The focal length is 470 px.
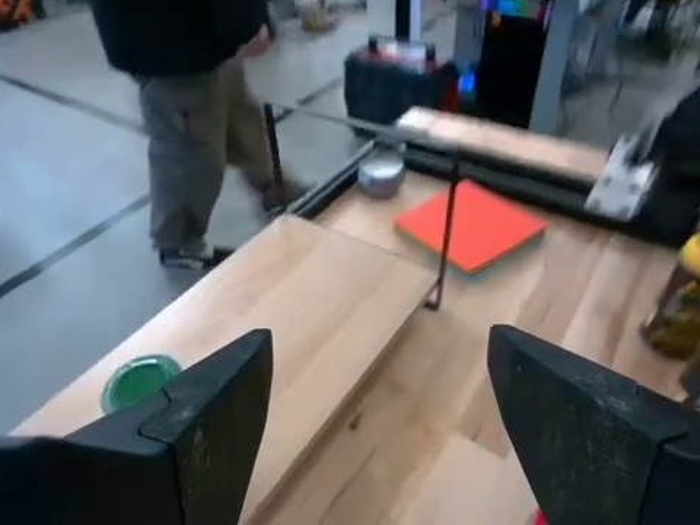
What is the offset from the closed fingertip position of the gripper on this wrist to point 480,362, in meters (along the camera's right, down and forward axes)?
(0.113, 0.071, 0.325)

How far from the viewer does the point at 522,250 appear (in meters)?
0.545

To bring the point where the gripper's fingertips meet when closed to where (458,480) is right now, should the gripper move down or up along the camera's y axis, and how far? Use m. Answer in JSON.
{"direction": "down", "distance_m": 0.144}

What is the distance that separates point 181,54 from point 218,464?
121.4 cm

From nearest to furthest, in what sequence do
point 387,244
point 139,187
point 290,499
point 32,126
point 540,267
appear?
point 290,499 < point 540,267 < point 387,244 < point 139,187 < point 32,126

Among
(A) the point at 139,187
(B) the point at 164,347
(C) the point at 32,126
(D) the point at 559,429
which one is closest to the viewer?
(D) the point at 559,429

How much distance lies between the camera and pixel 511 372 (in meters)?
0.095

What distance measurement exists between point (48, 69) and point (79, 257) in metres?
2.646

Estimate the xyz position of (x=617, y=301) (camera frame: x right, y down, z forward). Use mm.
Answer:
(268, 39, 481)

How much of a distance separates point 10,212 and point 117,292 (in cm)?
94.8

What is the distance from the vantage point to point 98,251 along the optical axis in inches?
75.44

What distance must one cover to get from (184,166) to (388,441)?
3.792ft

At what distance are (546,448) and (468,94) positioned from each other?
2455 mm

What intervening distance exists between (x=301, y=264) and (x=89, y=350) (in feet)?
4.438

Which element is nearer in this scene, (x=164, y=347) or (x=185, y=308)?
(x=164, y=347)

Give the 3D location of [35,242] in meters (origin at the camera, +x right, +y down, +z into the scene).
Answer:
(-1.370, -0.086, 1.992)

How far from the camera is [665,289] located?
41.1 centimetres

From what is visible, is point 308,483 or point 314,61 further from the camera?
point 314,61

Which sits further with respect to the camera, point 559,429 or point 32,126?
point 32,126

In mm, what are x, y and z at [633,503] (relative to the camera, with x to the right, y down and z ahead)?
(37, 32, 62)

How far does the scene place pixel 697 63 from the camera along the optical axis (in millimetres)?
2784

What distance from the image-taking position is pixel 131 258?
187.2cm

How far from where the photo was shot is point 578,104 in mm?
2559

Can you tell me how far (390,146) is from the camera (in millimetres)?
695

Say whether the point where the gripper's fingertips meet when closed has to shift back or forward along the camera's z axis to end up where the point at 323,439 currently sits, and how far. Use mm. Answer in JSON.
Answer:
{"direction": "forward", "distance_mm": 274}

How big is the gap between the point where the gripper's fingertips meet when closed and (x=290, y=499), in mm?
291

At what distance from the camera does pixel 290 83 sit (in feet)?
10.173
